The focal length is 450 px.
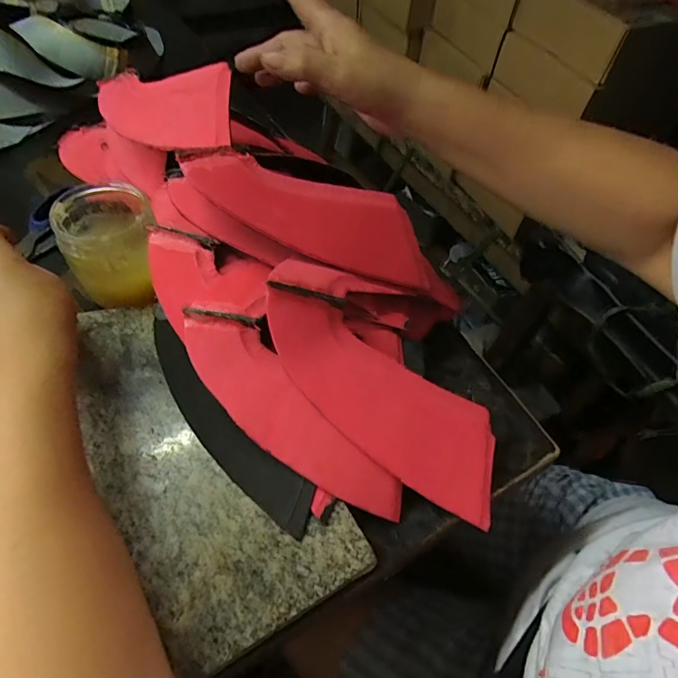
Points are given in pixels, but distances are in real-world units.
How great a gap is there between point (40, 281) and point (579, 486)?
1.726ft

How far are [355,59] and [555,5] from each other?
546 millimetres

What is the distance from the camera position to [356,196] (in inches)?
12.70

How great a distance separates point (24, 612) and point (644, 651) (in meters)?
0.283

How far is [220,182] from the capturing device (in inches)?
11.34

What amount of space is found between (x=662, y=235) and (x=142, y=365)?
39.0 cm

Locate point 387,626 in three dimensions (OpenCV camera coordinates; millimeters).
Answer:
(46, 271, 421)

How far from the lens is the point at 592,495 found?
0.466 meters

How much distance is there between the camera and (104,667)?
17.0 centimetres

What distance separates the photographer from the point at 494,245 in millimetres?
936

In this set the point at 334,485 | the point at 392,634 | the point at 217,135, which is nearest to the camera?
the point at 334,485

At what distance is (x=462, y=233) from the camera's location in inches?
41.49

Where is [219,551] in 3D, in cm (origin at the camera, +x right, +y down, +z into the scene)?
(-7.0, 12.5, 26.2)

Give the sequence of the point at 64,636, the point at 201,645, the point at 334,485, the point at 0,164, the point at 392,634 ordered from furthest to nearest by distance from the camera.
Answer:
1. the point at 0,164
2. the point at 392,634
3. the point at 334,485
4. the point at 201,645
5. the point at 64,636

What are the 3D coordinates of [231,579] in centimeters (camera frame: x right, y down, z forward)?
(-6.1, 13.6, 25.4)

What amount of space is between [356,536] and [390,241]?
0.204 metres

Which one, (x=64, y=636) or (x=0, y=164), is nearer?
(x=64, y=636)

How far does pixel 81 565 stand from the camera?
7.50 inches

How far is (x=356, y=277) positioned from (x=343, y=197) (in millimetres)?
59

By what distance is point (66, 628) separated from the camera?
0.558 feet

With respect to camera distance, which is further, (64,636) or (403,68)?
(403,68)

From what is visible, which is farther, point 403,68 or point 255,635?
point 403,68

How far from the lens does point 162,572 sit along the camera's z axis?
0.254m
